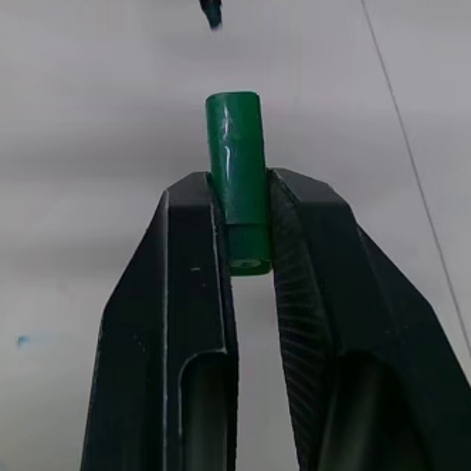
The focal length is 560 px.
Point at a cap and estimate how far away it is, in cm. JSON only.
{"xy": [234, 172], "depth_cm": 9.6}
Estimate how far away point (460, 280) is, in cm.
27.7
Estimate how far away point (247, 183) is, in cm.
9.5
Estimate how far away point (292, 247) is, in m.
0.08
